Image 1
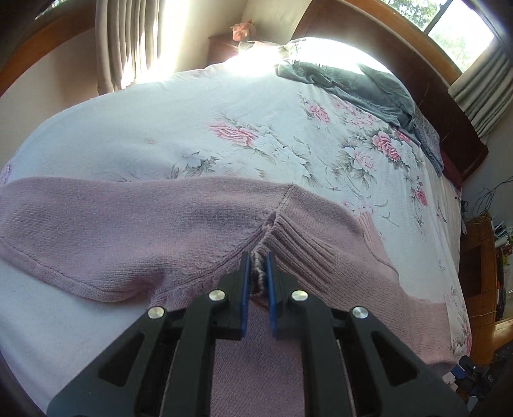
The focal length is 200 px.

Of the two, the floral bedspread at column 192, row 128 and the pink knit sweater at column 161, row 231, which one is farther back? The floral bedspread, by depth.
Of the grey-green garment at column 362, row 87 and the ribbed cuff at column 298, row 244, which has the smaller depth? Looks like the ribbed cuff.
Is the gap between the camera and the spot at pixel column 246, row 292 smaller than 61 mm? no
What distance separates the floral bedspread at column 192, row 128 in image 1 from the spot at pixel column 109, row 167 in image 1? They're about 179 mm apart.
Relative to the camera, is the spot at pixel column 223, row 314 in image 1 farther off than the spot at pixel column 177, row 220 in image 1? no
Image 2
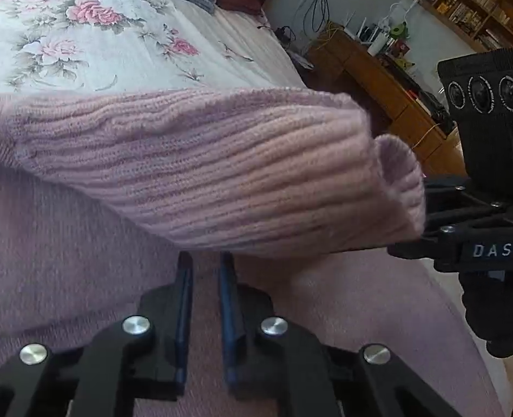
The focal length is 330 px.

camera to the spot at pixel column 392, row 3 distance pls It's roughly 2186 mm from the lens.
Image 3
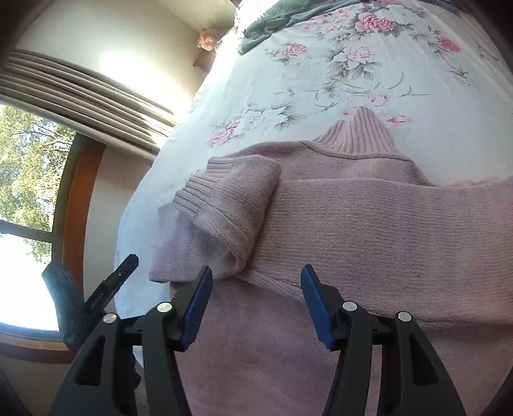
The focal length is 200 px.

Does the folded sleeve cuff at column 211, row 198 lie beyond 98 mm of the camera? yes
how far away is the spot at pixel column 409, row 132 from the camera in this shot About 224 mm from the camera.
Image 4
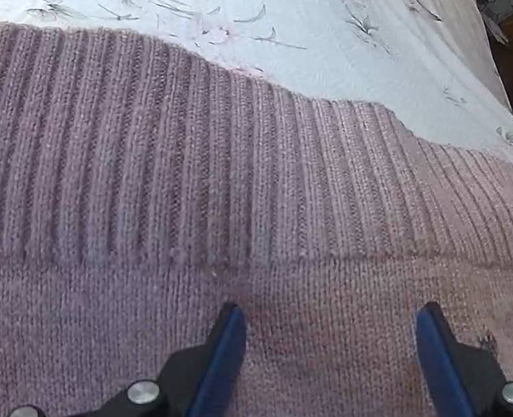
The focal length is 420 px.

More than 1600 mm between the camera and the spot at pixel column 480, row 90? no
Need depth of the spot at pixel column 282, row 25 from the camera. Close to 508 mm.
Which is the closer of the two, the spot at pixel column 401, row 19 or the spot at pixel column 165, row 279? The nearer one is the spot at pixel column 165, row 279.
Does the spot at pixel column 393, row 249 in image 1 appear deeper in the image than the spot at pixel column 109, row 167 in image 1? yes
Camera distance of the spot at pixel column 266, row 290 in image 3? 179 mm, roughly.
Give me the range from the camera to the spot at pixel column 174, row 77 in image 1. About 428 mm from the camera.
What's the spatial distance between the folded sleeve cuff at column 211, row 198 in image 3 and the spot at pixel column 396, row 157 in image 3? Roughly 209 mm.
